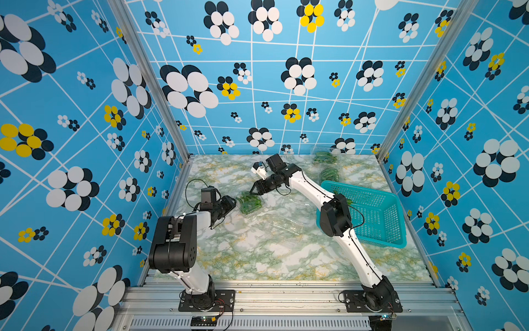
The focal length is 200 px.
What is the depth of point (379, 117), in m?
1.060
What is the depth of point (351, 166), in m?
1.177
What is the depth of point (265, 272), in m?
0.822
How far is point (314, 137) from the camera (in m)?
1.181
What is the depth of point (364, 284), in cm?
68.1
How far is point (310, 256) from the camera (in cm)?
85.8
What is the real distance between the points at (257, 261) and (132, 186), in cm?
58.7
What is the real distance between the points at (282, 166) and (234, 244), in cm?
40.5
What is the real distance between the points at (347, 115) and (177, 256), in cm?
98.8
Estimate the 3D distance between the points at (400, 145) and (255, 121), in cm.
78.4
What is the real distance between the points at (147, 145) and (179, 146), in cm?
31.6
